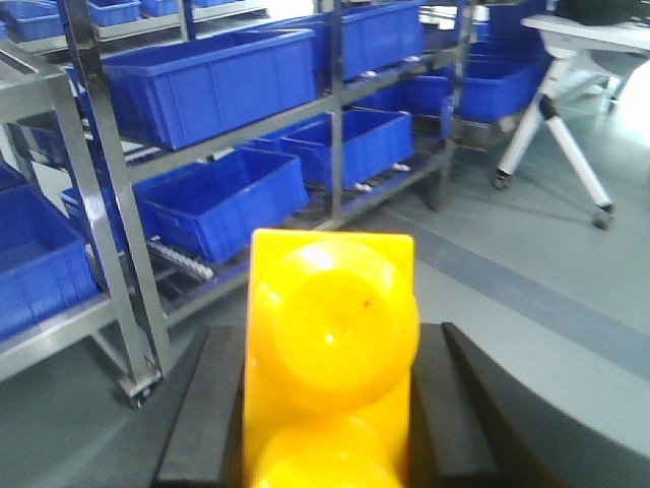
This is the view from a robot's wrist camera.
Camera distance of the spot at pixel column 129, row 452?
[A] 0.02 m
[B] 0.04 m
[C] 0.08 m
[C]
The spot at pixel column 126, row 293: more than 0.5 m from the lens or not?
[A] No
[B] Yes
[B]
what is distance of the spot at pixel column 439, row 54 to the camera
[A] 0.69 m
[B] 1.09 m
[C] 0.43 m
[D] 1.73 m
[D]
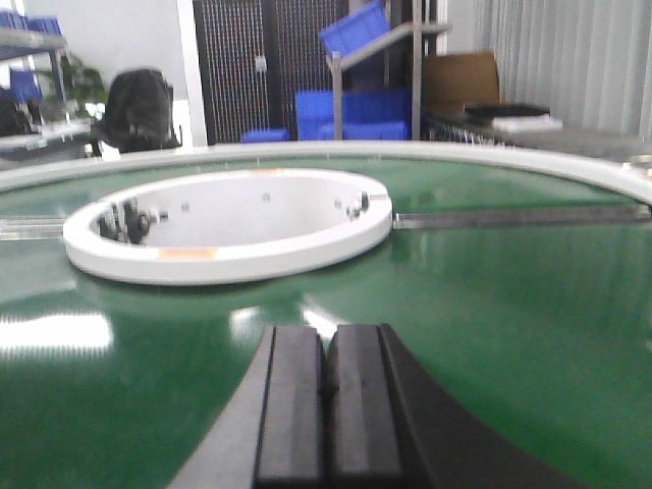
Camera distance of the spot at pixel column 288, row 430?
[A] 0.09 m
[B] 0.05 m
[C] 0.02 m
[A]
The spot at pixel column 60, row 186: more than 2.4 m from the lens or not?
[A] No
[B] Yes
[A]
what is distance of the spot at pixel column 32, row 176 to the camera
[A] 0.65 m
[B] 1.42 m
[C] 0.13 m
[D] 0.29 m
[B]
